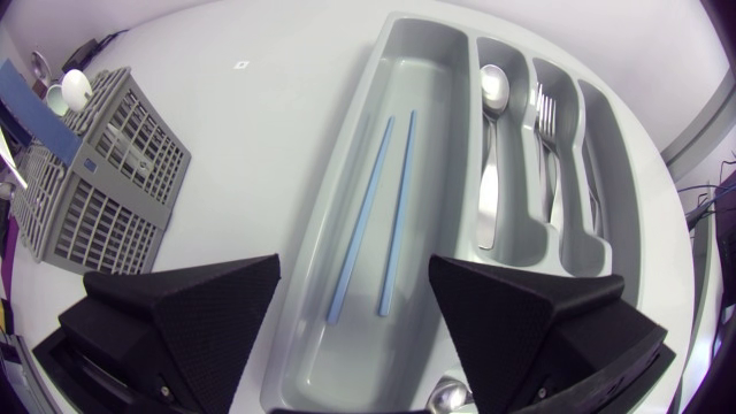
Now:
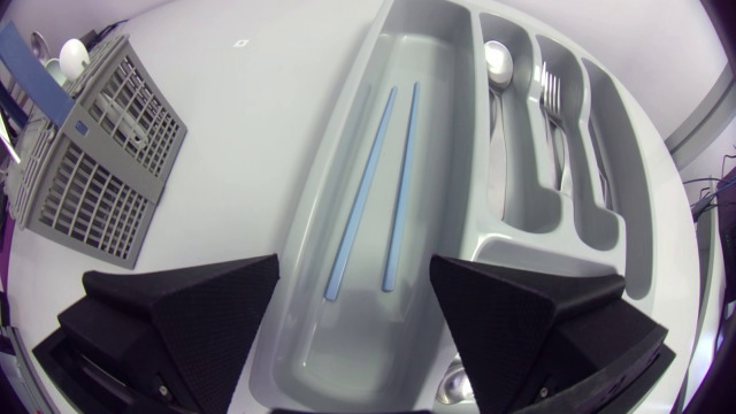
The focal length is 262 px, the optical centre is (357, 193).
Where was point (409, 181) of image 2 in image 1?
[405, 212]
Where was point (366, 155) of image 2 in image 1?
[364, 188]
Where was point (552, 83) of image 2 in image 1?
[548, 106]
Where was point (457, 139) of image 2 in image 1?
[450, 173]
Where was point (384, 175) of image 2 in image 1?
[381, 207]
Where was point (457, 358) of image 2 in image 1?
[447, 371]
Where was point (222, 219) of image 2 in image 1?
[229, 247]
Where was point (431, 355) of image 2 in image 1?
[421, 375]
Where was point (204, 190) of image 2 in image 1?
[210, 218]
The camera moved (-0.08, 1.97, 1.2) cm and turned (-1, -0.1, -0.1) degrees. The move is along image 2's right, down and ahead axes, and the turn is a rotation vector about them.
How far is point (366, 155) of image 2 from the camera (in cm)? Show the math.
In image 1: (364, 188)
Lens distortion: small
With the camera's turn undone = (364, 188) rotated by (1, 0.1, 0.1) degrees = (364, 183)
Parallax in y = 183 - 155 = 28 px
Pixels from centre = 183 - 193 = -10 px
Depth = (focal length × move down - pixels from centre × move ahead) / parallax = (262 × 1.97 - (-10) × 1.2) / 28 = (516.14 - (-12)) / 28 = 528.14 / 28 = 18.9 cm
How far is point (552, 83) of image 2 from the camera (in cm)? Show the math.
In image 1: (548, 106)
Lens distortion: too large to triangulate
Estimated depth ≈ 20.9 cm
